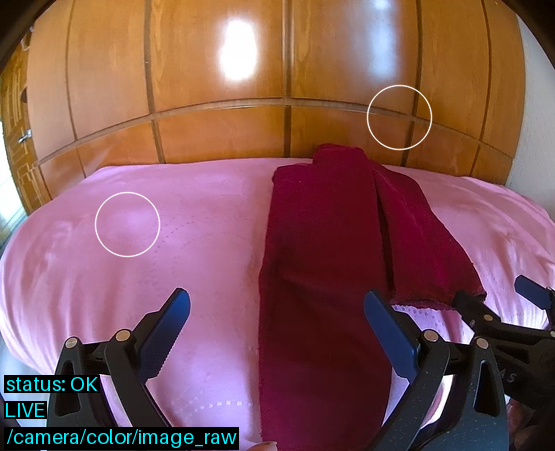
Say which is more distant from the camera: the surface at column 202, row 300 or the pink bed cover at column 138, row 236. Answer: The pink bed cover at column 138, row 236.
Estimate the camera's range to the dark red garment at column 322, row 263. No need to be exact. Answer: 225 mm.
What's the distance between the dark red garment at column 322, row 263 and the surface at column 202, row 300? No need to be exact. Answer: 136 mm.
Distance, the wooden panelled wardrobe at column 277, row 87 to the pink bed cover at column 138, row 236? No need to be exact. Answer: 512 mm.
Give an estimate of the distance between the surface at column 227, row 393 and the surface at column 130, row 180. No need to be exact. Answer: 552 mm.
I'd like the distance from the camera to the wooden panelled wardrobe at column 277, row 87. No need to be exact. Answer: 496 mm.
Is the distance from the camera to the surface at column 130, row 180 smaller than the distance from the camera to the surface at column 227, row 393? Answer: No.
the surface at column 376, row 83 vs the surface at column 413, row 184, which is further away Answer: The surface at column 376, row 83.
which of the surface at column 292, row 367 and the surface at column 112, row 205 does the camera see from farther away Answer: The surface at column 112, row 205.
